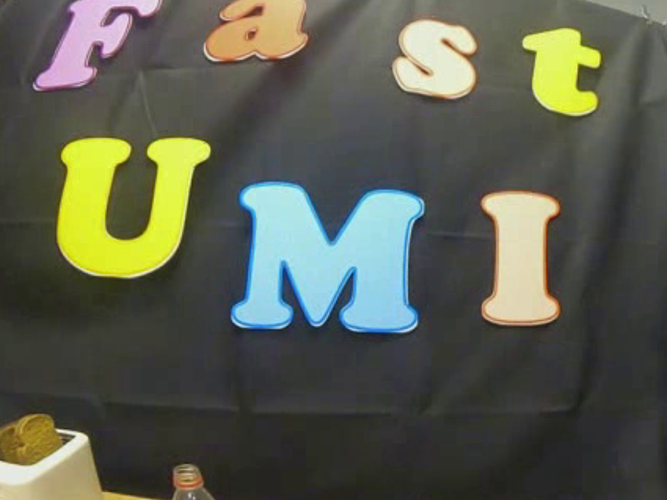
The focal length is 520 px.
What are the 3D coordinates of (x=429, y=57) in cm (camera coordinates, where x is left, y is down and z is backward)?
(-18.6, -49.5, -104.5)

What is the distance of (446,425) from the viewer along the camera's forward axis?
0.854 meters

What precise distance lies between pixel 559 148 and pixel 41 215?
1110 mm

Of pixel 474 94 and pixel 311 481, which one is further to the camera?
pixel 474 94

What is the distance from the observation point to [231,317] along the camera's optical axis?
0.917 meters

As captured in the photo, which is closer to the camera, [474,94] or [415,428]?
[415,428]

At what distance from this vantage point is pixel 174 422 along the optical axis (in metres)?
0.880

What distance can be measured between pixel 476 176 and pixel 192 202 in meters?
0.560

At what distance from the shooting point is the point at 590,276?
0.912 metres

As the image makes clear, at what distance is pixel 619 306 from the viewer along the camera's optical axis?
878 millimetres

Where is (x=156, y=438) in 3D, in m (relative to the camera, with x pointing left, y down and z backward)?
(0.365, 0.388, -0.876)

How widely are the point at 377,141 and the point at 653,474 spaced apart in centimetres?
92.5

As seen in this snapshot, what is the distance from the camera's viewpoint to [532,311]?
89.3 centimetres

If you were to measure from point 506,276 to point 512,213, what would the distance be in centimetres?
14.4

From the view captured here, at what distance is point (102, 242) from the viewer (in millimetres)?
936

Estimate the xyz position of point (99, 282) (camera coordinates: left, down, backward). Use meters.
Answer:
(0.473, 0.056, -0.930)

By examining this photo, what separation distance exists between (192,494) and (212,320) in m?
0.491

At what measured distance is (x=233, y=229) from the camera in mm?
951

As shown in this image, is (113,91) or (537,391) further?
(113,91)

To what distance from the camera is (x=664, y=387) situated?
0.802 m

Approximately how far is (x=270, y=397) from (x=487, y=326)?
42.9 cm
